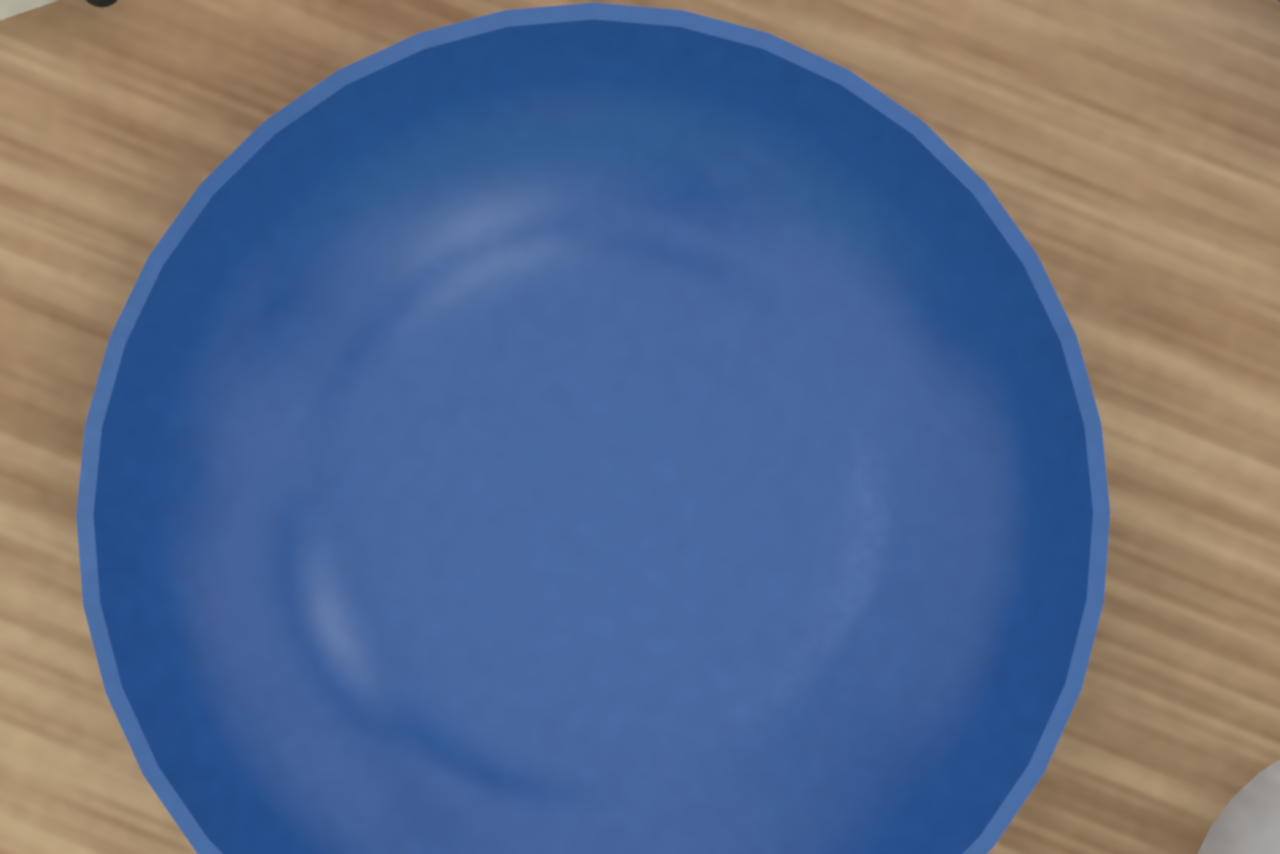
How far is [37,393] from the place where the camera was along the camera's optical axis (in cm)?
43.2

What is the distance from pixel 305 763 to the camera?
0.412 metres

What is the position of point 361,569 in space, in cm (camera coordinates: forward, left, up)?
(42.6, 5.2, -2.7)

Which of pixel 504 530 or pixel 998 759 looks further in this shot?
pixel 504 530

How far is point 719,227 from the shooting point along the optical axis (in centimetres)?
42.5

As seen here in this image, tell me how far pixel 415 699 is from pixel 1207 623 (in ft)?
0.496

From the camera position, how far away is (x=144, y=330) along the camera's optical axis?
0.396 meters

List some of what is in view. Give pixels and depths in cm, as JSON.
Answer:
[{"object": "bowl", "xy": [593, 464], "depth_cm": 42.8}]

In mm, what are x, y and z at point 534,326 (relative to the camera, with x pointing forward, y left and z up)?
(429, 20, 19)

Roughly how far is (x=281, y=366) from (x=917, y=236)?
0.392 ft

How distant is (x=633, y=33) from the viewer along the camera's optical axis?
39.9 centimetres

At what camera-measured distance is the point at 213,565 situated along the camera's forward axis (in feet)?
1.355

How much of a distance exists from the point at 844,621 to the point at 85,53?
182mm

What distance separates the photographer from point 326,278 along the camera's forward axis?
1.375 feet

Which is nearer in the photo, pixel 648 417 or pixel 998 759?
pixel 998 759

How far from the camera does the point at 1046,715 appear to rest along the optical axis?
1.285ft

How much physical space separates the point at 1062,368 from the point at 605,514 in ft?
0.297
